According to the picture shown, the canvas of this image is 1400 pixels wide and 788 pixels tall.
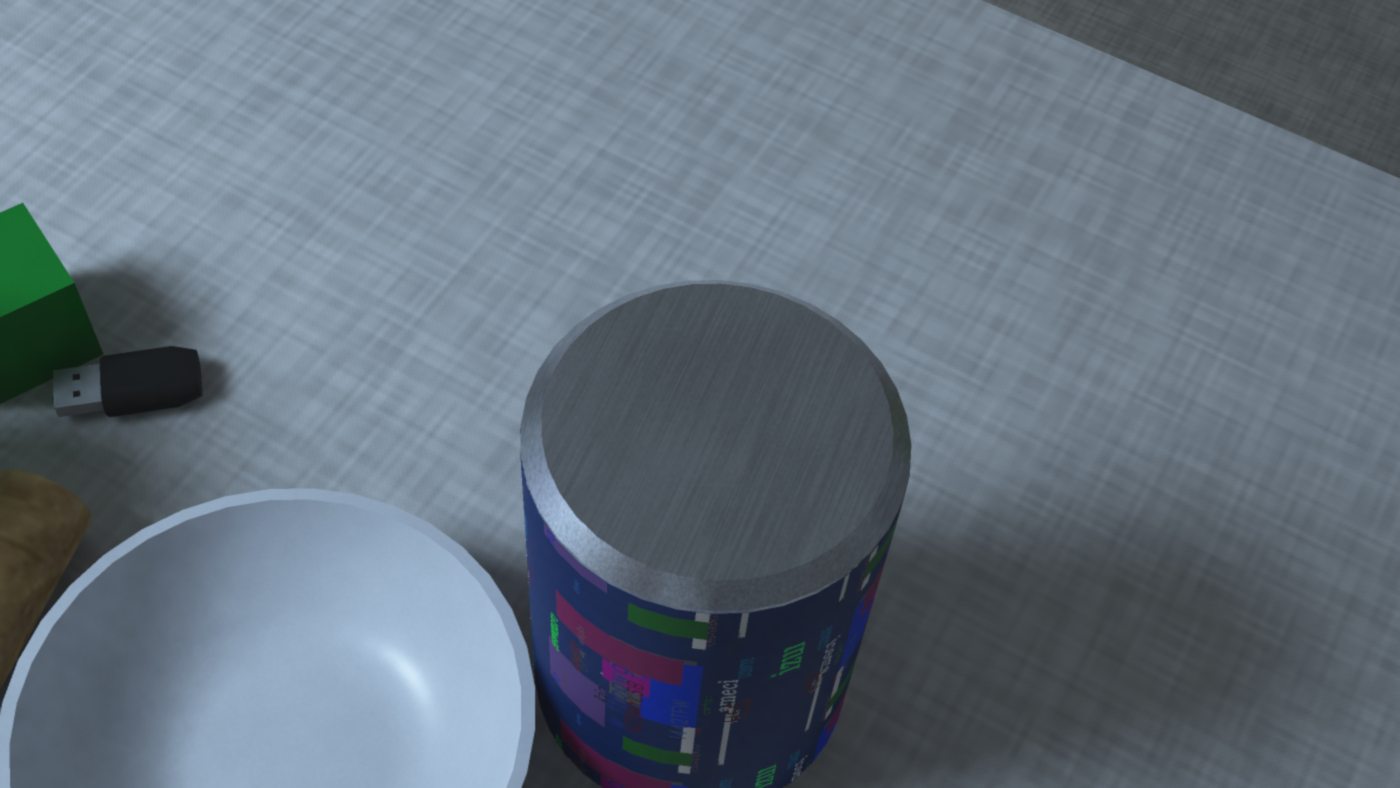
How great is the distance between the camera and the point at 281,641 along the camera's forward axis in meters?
0.408

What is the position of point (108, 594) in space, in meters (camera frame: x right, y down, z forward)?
(-0.134, 0.045, 0.390)

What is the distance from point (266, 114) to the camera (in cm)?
50.6

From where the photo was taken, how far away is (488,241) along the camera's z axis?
0.484 metres

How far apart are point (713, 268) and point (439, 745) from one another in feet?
0.521

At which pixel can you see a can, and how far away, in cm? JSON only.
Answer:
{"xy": [705, 532], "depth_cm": 30.9}

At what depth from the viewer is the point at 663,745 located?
14.07 inches

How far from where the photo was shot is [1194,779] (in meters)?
0.405

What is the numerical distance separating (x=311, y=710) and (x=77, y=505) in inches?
2.96

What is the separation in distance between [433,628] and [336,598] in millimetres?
26

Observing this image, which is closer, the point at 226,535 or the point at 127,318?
the point at 226,535

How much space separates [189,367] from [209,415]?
13 millimetres

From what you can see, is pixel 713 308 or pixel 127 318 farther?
pixel 127 318

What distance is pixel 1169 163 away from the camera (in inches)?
20.22

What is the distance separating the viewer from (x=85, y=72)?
0.511 meters

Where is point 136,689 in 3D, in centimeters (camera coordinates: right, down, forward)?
(-12.9, 6.8, 39.4)

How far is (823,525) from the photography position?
0.311m

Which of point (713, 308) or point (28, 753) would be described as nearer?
point (713, 308)
